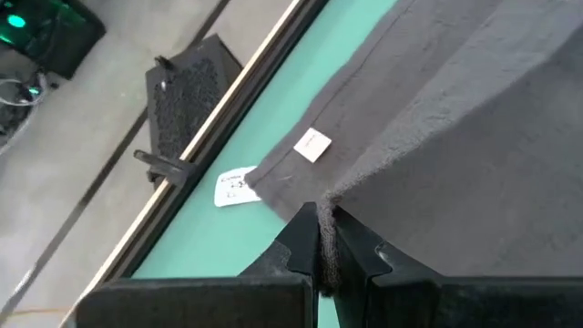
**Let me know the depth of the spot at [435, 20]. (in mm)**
264 millimetres.

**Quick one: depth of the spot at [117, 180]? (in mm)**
1546 millimetres.

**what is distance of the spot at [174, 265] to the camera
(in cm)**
28.8 centimetres.

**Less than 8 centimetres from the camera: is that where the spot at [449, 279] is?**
Yes.

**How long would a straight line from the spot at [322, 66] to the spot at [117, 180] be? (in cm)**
158.5 centimetres.

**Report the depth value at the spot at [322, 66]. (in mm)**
297 millimetres.

